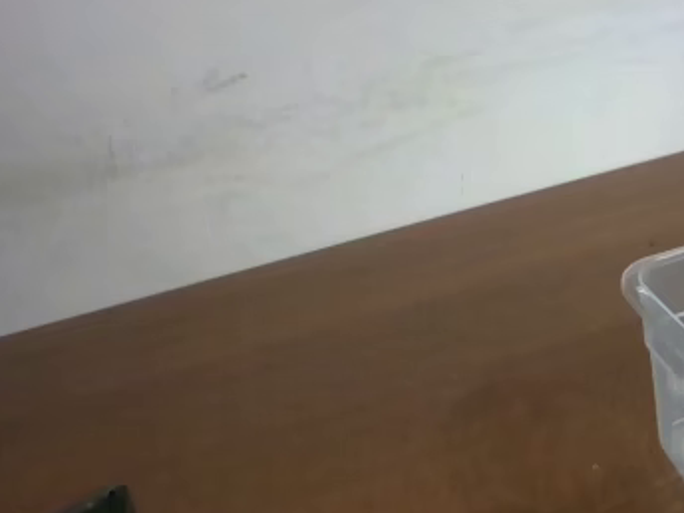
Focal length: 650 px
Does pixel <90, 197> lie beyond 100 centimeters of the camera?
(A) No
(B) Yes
A
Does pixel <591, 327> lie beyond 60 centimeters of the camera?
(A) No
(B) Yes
A
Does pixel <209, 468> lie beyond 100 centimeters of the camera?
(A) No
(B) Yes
A
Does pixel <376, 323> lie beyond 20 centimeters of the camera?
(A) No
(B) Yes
B
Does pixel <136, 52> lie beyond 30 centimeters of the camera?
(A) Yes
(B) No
A
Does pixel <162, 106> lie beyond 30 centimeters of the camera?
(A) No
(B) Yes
B
